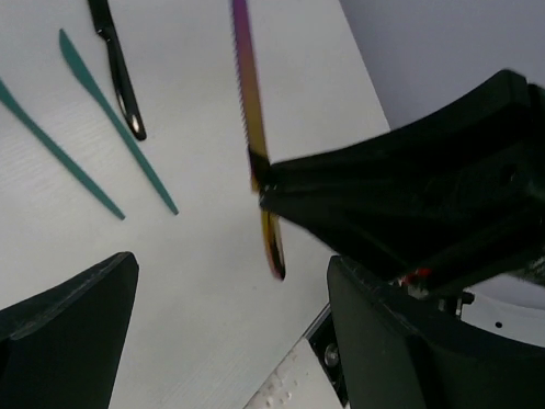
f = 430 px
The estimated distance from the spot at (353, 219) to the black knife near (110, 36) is 297 mm.
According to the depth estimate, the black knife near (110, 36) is 377 mm from the camera.
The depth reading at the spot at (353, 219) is 204 mm.
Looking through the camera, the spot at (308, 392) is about 513 mm away.
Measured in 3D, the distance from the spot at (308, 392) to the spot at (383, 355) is 464 mm.
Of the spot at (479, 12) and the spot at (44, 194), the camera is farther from the spot at (479, 12).
